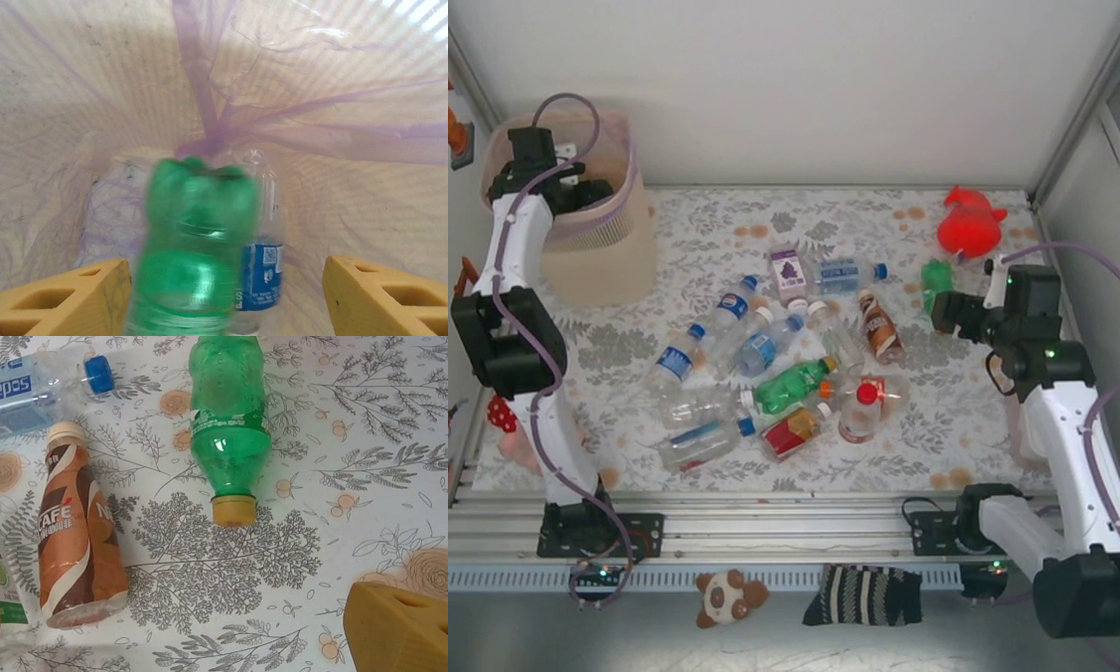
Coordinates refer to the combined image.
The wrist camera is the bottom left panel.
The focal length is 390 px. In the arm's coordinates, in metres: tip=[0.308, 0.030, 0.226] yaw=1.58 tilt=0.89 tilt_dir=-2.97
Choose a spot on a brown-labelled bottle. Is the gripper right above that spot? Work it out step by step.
Brown-labelled bottle: at (73, 531)
Where the gripper would land: (229, 621)
Error right in the image ≈ -0.098 m
Error up in the image ≈ 0.058 m
Image right, in the arm's axes = (cos(yaw), sin(yaw)) = (cos(1.58), sin(1.58)) = (-0.009, 1.000)
Image up, in the arm's axes = (-sin(yaw), cos(yaw)) = (-1.000, -0.009)
Move = error right × image right + error up × image up = -0.098 × (-0.009, 1.000) + 0.058 × (-1.000, -0.009) = (-0.057, -0.099) m
Target = tip + move = (0.308, 0.030) + (-0.057, -0.099) = (0.251, -0.069) m
Length of the move = √((-0.057)² + (-0.099)²) = 0.114 m
Lined up (within 0.02 m)? 0.114 ≥ 0.02, so no
